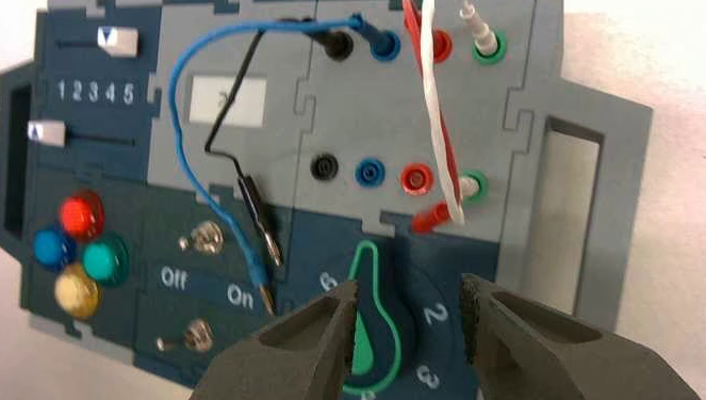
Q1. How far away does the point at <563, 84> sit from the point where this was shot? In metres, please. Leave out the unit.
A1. 0.170

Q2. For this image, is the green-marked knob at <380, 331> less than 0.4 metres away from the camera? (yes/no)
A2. Yes

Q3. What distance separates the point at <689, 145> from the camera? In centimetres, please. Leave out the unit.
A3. 22.2

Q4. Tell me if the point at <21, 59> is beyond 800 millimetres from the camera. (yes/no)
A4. No

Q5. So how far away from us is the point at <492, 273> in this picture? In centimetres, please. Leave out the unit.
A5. 18.2

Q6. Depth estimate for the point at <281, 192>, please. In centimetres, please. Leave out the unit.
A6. 22.7

